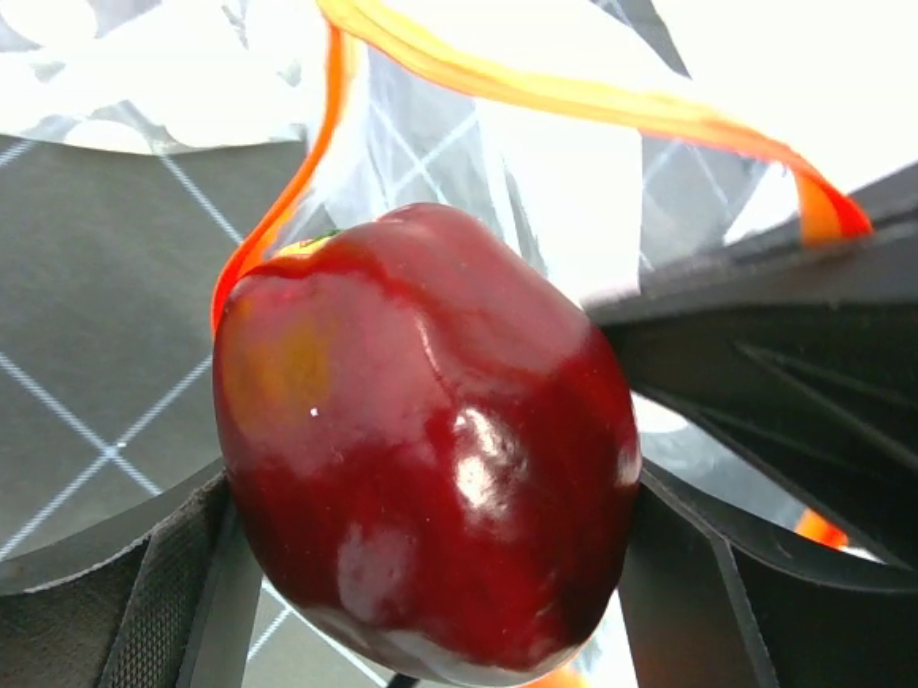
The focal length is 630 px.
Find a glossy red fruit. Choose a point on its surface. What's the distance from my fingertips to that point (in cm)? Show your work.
Where the fingertips would meet: pixel (439, 460), depth ≈ 14.9 cm
Glossy red fruit: pixel (428, 439), depth ≈ 8.4 cm
Forward = object depth − fingertip depth = 8.4 − 14.9 = -6.5 cm
Right of the fingertips ≈ 0.0 cm
Down from the fingertips ≈ -1.1 cm
Distance = √(forward² + right² + down²) = √((-6.5)² + 0.0² + (-1.1)²) = 6.6 cm
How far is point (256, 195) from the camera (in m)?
0.29
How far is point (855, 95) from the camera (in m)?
0.47
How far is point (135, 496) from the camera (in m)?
0.26
